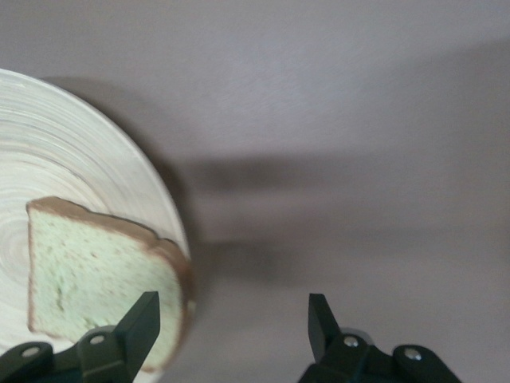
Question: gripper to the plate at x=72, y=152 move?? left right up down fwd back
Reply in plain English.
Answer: Getting the fingertips onto the plate at x=72, y=152 requires moving 13.1 cm left, 8.2 cm up and 8.3 cm forward.

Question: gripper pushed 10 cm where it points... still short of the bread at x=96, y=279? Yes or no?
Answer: no

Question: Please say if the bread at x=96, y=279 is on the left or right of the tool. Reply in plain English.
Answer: Measured against the claw, the bread at x=96, y=279 lies left.

